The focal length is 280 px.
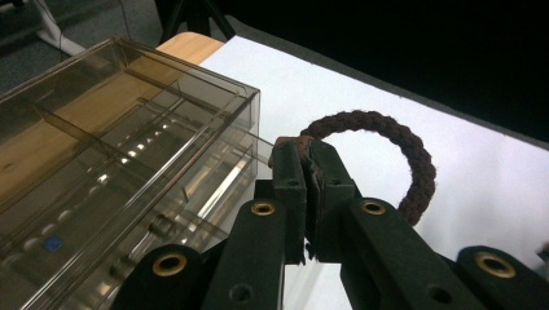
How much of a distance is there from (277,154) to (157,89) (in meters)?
0.18

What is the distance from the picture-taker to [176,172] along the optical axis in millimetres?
145

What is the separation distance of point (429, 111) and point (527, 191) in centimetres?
12.9

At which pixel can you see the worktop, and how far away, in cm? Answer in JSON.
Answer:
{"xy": [479, 175], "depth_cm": 29.1}

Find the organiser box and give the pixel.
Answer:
[122, 168]

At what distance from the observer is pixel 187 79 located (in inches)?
8.06

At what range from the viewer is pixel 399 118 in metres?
0.34

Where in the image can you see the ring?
(389, 138)

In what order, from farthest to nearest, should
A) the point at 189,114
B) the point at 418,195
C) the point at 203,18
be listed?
the point at 203,18, the point at 189,114, the point at 418,195

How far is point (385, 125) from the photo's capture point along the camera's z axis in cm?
10.3

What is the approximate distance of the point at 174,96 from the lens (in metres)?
0.23

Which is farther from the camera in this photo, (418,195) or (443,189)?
(443,189)

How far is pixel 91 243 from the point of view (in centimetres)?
12.0

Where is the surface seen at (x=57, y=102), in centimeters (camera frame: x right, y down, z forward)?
(-15.5, -3.8, 19.8)

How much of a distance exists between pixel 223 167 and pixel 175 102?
0.251 feet

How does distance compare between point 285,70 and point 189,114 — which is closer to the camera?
point 189,114

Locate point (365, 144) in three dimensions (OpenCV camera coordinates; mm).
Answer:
(99, -12, 306)

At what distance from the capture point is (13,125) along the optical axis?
0.18m

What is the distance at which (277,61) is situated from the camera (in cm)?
38.7

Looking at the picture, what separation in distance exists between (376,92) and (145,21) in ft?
5.28
